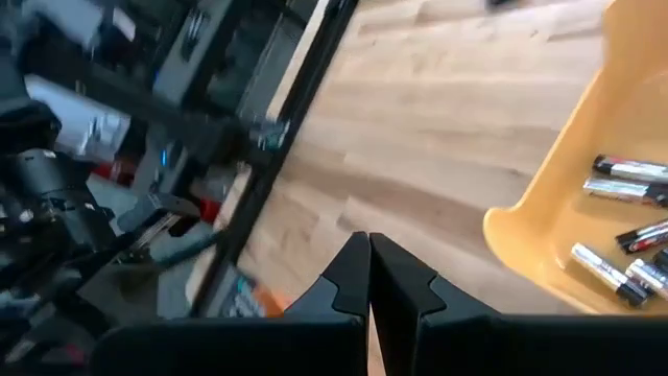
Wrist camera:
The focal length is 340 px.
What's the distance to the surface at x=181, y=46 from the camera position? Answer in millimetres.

The depth of the surface at x=181, y=46 is 1027mm.

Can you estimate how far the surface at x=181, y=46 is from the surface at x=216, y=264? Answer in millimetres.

Going straight from the surface at x=216, y=264 to the surface at x=181, y=46 covers 724mm.

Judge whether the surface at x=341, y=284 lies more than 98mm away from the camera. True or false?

false

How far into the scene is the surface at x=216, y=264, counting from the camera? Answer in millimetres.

The distance from the camera to the surface at x=216, y=264 is 673mm.

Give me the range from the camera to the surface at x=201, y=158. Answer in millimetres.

Looking through the camera, the surface at x=201, y=158 is about 574mm away.

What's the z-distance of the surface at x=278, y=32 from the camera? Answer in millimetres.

Relative to the camera, the surface at x=278, y=32 sits at a depth of 3478mm.

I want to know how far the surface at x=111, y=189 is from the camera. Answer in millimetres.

The camera depth at the surface at x=111, y=189 is 1890mm.

